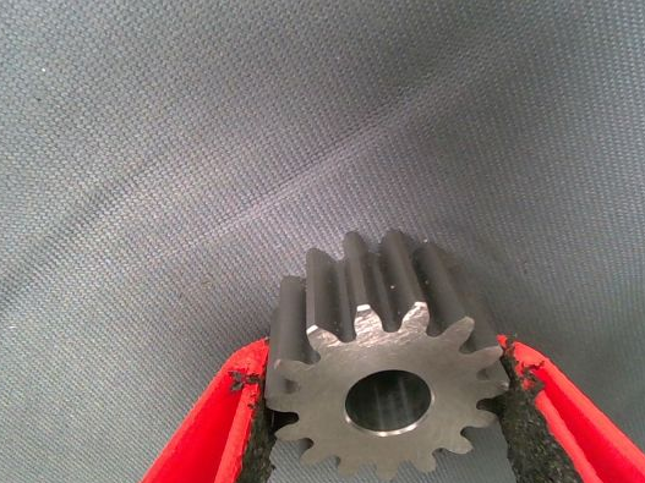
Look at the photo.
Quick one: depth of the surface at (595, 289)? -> 3.9 in
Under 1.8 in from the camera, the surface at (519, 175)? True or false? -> false
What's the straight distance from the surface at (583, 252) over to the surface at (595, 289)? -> 0.4 in
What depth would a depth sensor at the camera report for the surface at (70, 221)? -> 3.4 in
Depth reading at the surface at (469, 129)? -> 3.2 in
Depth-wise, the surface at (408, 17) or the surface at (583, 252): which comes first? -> the surface at (408, 17)
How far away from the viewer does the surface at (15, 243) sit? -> 3.5 in
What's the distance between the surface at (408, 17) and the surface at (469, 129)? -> 0.8 in
